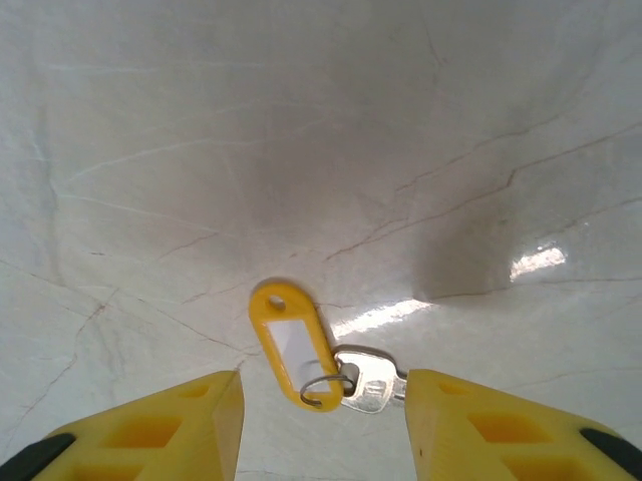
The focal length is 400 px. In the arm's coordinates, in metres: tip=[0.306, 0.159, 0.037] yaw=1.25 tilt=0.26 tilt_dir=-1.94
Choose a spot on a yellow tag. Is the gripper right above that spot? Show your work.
Yellow tag: at (284, 318)
Where the gripper would land: (345, 322)
Gap right in the picture ≈ -0.019 m
Gap up in the picture ≈ -0.001 m
Picture right, in the arm's axes = (cos(yaw), sin(yaw)) = (cos(1.25), sin(1.25)) = (0.315, 0.949)
Picture up, in the arm's axes = (-sin(yaw), cos(yaw)) = (-0.949, 0.315)
Move = gap right * picture right + gap up * picture up = -0.019 * (0.315, 0.949) + (-0.001) * (-0.949, 0.315) = (-0.005, -0.018) m
Goal = tip + move = (0.306, 0.159) + (-0.005, -0.018) = (0.301, 0.141) m
Distance to move = sqrt((-0.005)^2 + (-0.018)^2) = 0.019 m
Lined up (within 0.02 m)? 0.019 < 0.02, so yes
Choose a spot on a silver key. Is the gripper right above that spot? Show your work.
Silver key: at (379, 381)
Where the gripper would land: (345, 322)
Gap right in the picture ≈ 0.011 m
Gap up in the picture ≈ -0.022 m
Picture right, in the arm's axes = (cos(yaw), sin(yaw)) = (cos(1.25), sin(1.25)) = (0.315, 0.949)
Picture up, in the arm's axes = (-sin(yaw), cos(yaw)) = (-0.949, 0.315)
Move = gap right * picture right + gap up * picture up = 0.011 * (0.315, 0.949) + (-0.022) * (-0.949, 0.315) = (0.024, 0.004) m
Goal = tip + move = (0.306, 0.159) + (0.024, 0.004) = (0.330, 0.163) m
Distance to move = sqrt(0.024^2 + 0.004^2) = 0.024 m
Lined up (within 0.02 m)? 0.024 >= 0.02, so no
